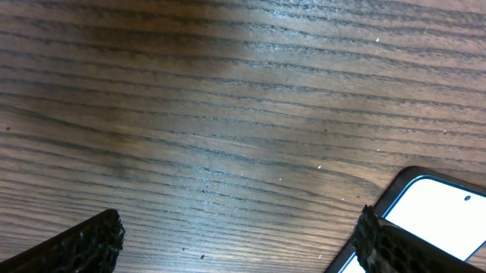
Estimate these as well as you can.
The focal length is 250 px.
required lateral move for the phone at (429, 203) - Right.
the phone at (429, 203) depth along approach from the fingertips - 2.7 cm.
